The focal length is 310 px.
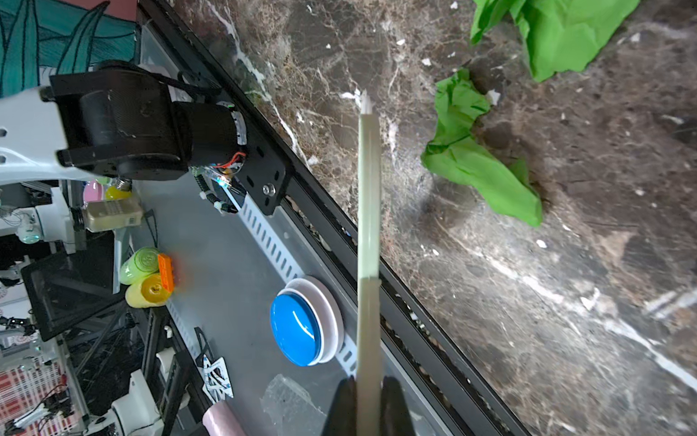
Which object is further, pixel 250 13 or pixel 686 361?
pixel 250 13

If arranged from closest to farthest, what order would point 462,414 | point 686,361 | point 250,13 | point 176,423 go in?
point 686,361 < point 462,414 < point 250,13 < point 176,423

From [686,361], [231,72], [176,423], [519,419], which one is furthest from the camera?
[176,423]

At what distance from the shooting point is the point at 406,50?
0.220 m

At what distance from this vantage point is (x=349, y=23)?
24.9cm

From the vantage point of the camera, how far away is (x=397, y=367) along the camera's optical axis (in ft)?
0.884

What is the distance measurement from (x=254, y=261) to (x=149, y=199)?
0.348 m

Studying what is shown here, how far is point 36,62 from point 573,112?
26.57 inches

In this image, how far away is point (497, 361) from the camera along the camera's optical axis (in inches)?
8.42

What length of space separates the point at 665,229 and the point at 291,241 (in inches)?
11.70

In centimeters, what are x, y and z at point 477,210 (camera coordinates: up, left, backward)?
(0.5, -8.9, -20.5)

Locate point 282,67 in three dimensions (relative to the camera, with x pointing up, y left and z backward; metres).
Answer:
(0.140, 0.065, -0.309)

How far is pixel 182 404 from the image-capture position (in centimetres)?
74.0

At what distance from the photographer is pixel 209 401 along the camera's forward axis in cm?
60.3

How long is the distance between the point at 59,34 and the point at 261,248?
1.408ft

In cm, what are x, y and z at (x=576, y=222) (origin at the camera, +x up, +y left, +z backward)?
(-0.2, -13.2, -16.9)

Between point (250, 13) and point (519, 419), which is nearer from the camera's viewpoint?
point (519, 419)

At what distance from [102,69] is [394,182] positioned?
24.7 cm

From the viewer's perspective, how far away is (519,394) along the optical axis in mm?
207

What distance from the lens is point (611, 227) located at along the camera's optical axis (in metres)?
0.159

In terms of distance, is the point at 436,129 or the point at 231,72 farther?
the point at 231,72

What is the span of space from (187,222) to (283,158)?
0.283 metres

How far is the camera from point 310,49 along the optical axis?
28.2 cm
